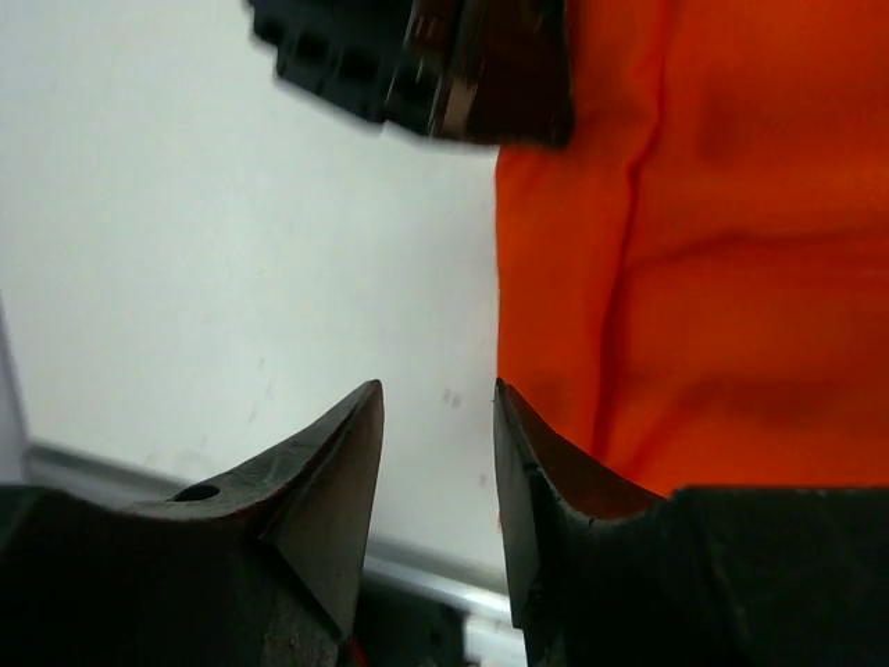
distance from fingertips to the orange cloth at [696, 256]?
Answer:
108 mm.
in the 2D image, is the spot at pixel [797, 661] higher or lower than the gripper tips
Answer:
Lower.
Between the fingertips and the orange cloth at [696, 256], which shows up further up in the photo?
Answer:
The orange cloth at [696, 256].
